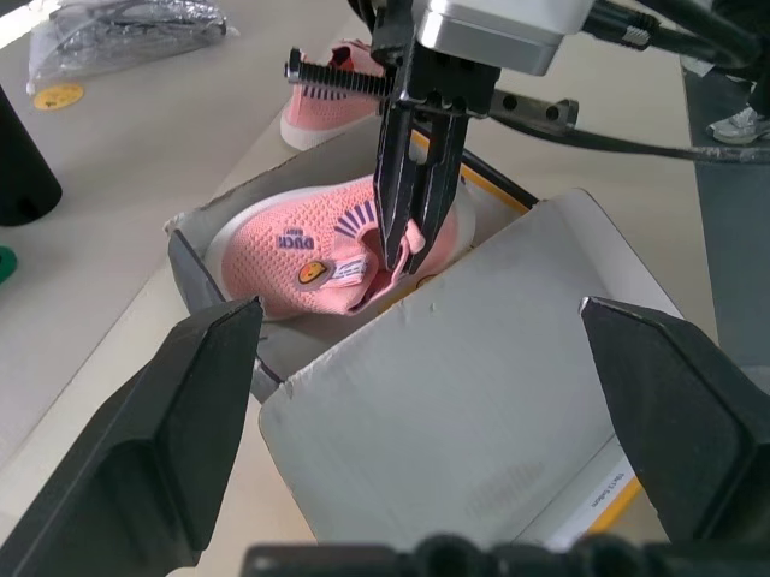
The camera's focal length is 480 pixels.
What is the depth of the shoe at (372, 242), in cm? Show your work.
Real size ≈ 14.6 cm
Endpoints: (210, 274), (474, 223)
Size in the image = √((474 - 210)² + (274 - 223)²) = 269 px
Distance from the camera = focal length · real size / size in the image = 480 · 14.6 / 269 = 26.1 cm
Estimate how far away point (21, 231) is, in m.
0.353
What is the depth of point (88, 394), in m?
0.276
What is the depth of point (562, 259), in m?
0.236
